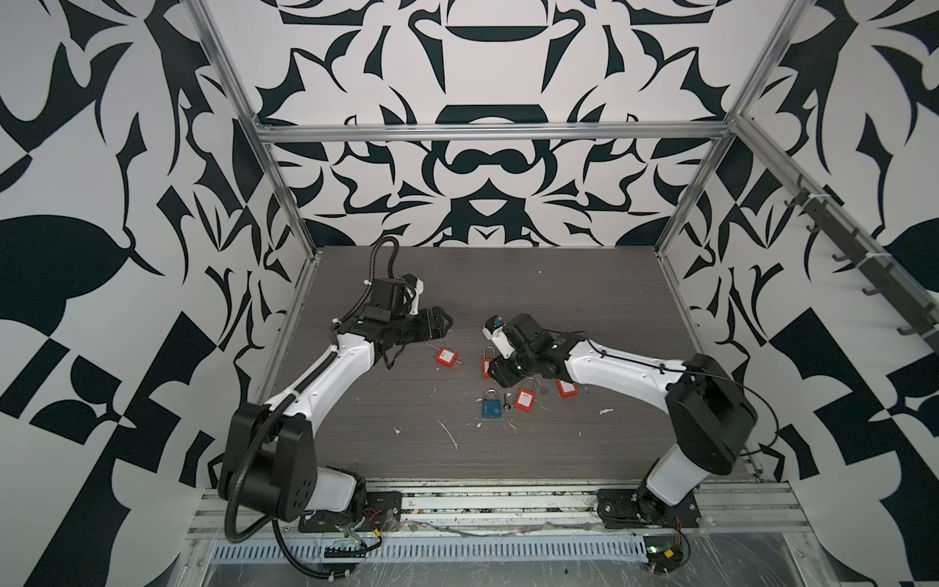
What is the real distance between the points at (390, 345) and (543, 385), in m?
0.448
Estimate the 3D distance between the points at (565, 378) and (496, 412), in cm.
29.2
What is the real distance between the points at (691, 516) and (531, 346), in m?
0.483
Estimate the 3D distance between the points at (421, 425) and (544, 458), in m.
0.289
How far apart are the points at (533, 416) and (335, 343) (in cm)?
52.6
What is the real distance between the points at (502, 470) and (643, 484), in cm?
28.6
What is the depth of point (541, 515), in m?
0.753
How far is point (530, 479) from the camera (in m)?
0.806
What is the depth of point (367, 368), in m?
0.602
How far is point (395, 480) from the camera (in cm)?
81.4
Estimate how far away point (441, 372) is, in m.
0.964
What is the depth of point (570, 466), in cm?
81.3
